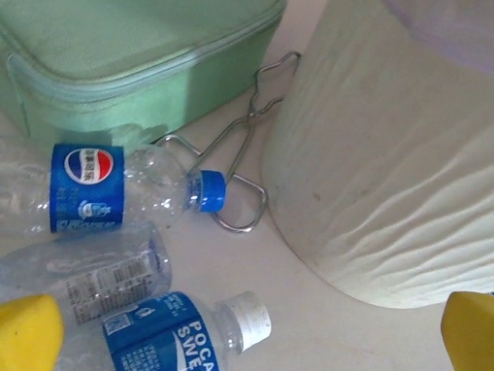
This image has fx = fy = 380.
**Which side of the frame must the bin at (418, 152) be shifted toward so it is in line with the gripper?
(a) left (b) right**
a

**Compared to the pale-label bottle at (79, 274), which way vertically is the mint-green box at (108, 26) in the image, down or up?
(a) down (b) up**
b

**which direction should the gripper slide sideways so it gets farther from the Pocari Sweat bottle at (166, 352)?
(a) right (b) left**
a

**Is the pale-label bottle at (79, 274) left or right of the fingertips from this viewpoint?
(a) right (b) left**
b

